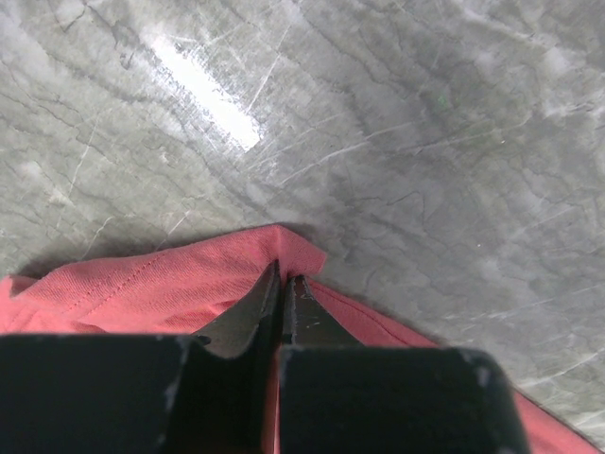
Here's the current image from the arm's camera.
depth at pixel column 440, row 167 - 124 millimetres
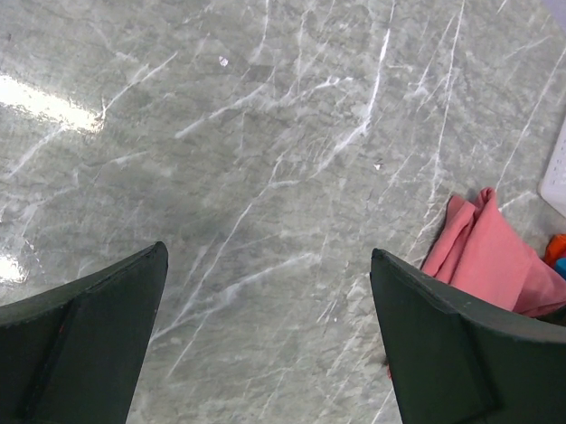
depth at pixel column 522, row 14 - 432 millimetres
